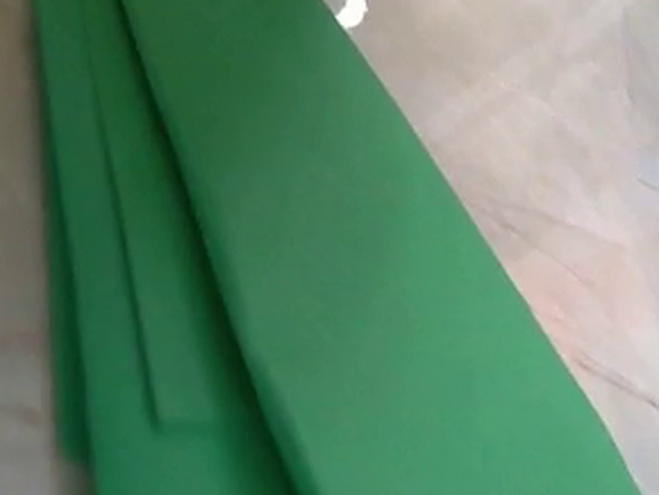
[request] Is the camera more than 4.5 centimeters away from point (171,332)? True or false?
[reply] True.
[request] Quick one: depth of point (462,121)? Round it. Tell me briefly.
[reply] 9 centimeters from the camera.
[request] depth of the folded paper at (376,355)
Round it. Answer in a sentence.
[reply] It's roughly 7 centimeters from the lens.
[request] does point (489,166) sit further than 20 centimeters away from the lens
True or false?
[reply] False.
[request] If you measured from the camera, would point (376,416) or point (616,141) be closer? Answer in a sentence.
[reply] It's point (376,416).
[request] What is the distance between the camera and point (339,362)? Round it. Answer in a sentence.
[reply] Its depth is about 6 centimeters.
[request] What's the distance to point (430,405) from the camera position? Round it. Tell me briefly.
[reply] About 7 centimeters from the camera.
